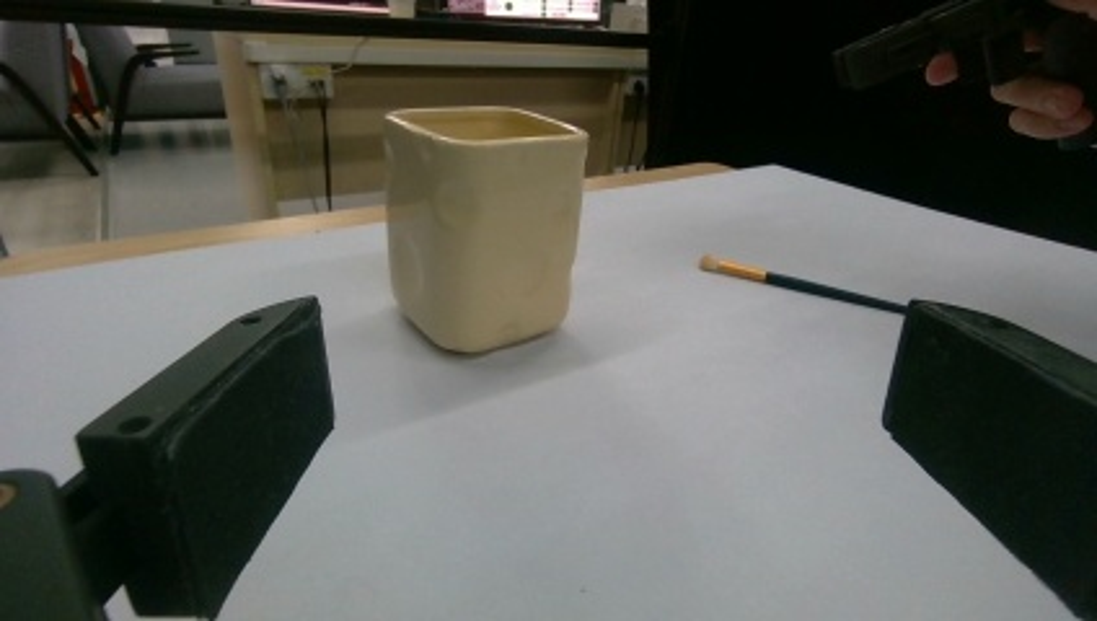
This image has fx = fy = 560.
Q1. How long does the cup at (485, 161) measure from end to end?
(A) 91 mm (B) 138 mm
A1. B

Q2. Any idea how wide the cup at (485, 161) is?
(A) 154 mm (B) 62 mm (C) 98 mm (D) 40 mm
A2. C

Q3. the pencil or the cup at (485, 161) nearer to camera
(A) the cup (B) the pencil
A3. A

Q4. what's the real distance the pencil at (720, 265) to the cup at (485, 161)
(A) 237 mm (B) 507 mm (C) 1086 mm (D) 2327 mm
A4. A

